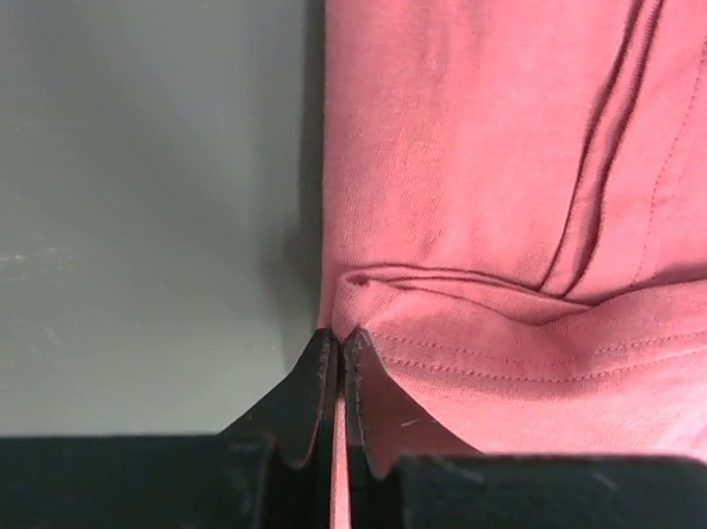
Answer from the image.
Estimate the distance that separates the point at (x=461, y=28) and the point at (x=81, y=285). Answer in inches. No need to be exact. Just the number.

4

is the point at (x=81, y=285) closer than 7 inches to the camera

yes

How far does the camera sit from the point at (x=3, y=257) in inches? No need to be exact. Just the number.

5

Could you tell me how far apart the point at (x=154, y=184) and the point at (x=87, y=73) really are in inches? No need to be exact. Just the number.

1

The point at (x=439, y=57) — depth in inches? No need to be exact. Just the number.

5

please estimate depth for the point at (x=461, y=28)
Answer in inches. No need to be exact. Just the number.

5

